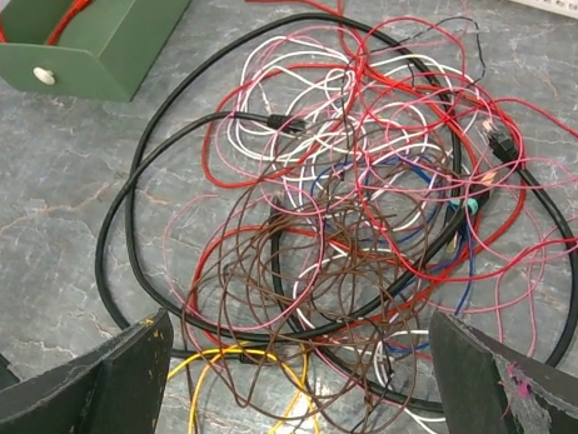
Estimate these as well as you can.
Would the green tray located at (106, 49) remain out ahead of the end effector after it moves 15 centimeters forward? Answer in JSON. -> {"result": true}
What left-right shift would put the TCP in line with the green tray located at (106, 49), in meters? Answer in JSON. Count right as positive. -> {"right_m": -0.185}
